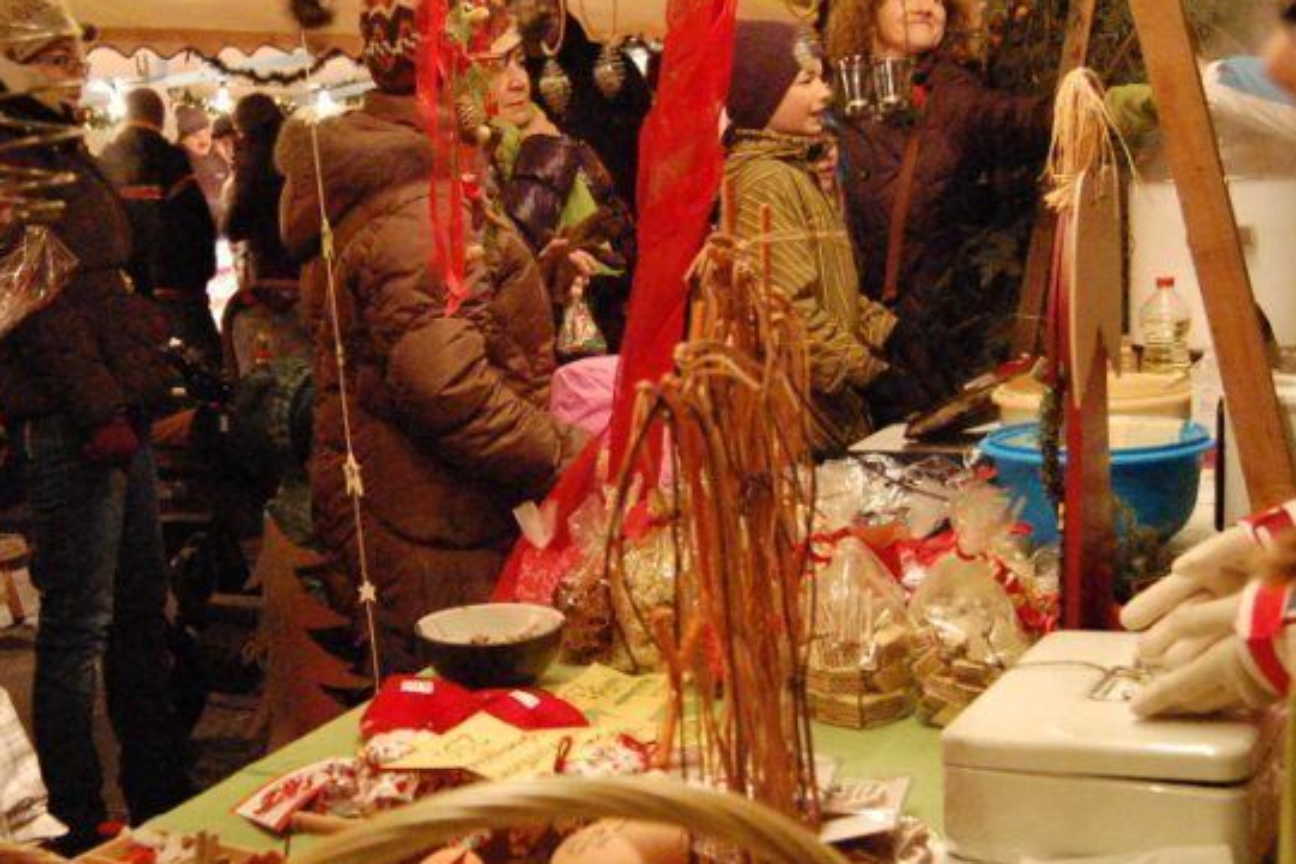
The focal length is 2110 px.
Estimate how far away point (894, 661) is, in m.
1.895
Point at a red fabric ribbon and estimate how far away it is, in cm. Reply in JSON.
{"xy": [679, 125], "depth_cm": 190.9}
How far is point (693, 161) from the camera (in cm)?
190.2
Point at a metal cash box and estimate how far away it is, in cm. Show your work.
Position in the image: (1098, 764)
Opposite edges: (945, 740), (1275, 795)
Apparent size = sqrt((1275 - 945)^2 + (795 - 740)^2) = 335 px
True size ≈ 23.9 cm
Depth = focal length * true size / apparent size = 2110 * 23.9 / 335 = 150.5 cm
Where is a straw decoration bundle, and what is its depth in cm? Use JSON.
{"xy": [739, 575], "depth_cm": 135.4}
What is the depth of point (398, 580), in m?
2.654
